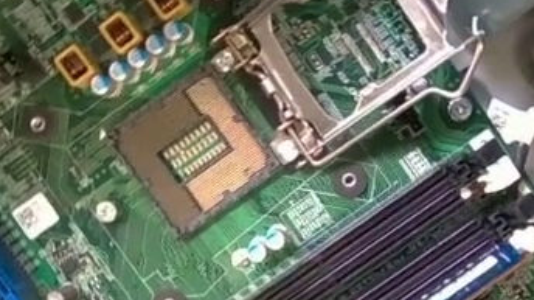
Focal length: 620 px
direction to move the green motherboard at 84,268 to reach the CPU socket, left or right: right
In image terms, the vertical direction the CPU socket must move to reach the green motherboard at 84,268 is down.
